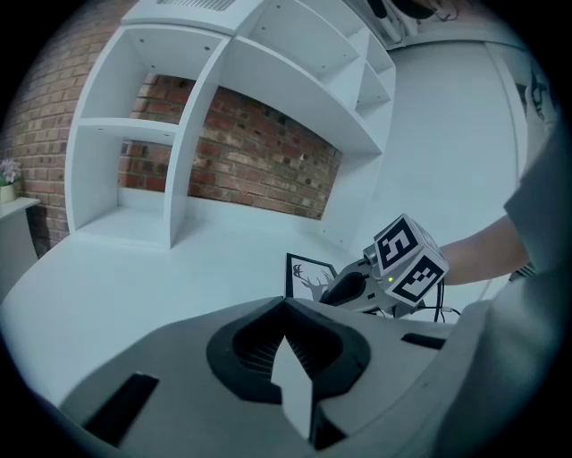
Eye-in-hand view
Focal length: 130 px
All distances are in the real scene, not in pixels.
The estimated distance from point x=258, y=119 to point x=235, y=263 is 59 cm.
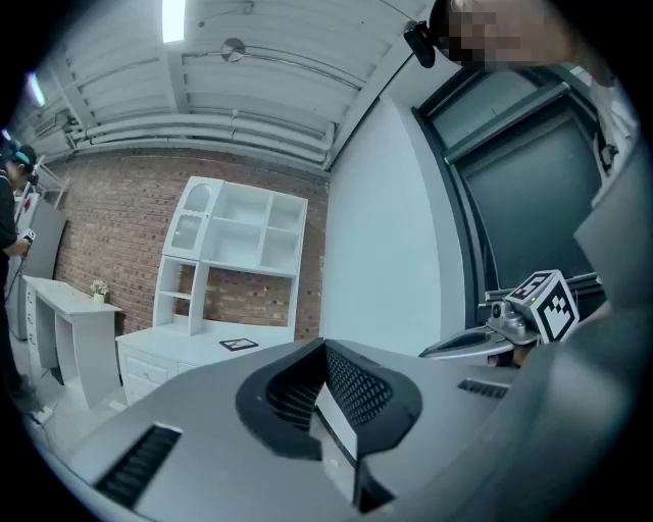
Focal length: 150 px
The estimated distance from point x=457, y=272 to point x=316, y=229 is 131 cm.
